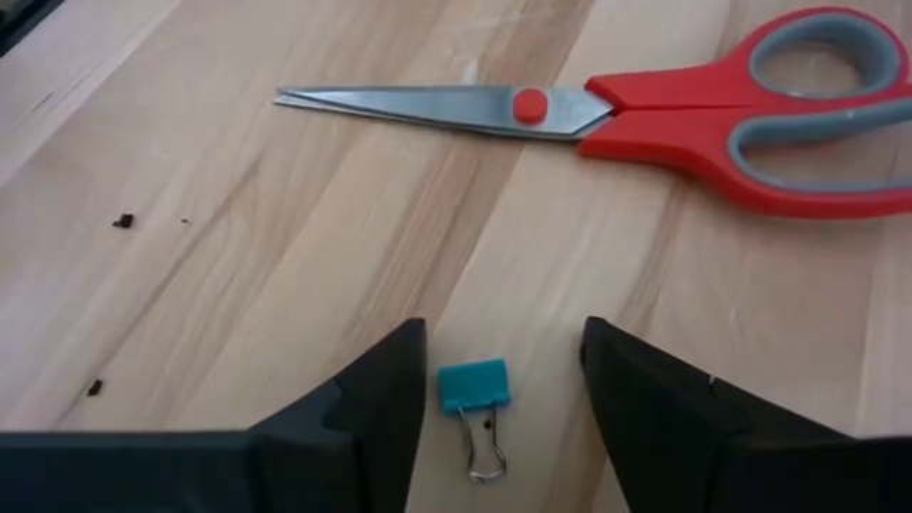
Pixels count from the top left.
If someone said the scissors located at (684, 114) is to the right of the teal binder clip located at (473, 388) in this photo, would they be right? yes
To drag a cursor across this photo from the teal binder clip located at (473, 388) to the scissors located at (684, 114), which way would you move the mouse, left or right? right
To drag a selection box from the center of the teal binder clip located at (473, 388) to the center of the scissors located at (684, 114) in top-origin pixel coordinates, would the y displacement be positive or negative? negative
